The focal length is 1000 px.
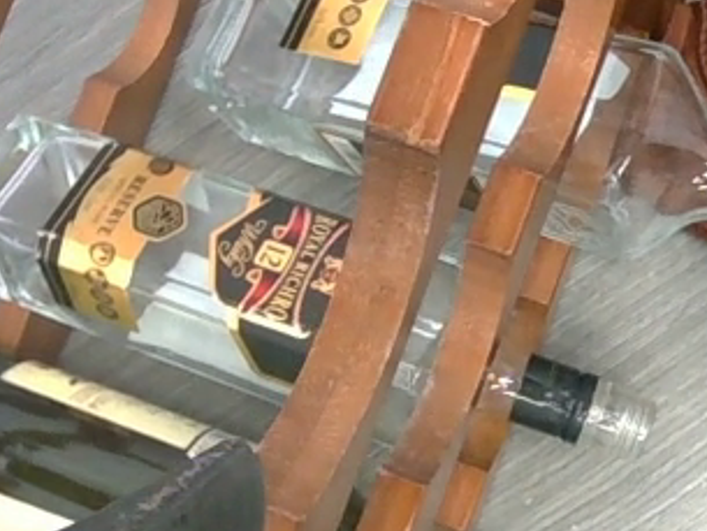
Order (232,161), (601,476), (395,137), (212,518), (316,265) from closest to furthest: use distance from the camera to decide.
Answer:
(212,518) < (395,137) < (316,265) < (601,476) < (232,161)

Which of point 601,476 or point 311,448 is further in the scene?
point 601,476

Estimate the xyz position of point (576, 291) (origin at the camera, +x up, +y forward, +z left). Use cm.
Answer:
(-1.1, 42.9, -9.7)

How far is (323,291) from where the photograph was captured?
37.9 centimetres

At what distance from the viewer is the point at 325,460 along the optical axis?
196 mm

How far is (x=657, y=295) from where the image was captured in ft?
1.375

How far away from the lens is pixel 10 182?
41.4cm

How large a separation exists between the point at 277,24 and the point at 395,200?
0.241 metres

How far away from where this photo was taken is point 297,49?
0.412 meters

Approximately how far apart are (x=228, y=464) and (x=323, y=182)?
33.9 centimetres

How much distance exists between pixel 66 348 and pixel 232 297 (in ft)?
0.431

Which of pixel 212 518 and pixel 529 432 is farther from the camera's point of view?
pixel 529 432

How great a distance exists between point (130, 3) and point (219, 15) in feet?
0.279

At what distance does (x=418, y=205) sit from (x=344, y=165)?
0.846 feet

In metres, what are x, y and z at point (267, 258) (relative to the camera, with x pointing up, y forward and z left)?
(0.002, 0.388, 0.030)

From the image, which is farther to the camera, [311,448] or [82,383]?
[82,383]

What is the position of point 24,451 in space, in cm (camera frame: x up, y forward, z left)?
(-7.0, 39.6, 12.0)

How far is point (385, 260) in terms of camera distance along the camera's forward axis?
0.669 feet

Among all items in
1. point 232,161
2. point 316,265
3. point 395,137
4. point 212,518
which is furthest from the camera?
point 232,161

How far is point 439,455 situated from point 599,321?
0.155m

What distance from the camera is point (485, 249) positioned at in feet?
0.948

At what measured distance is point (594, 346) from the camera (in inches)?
16.65

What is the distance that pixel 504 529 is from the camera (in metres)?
0.422
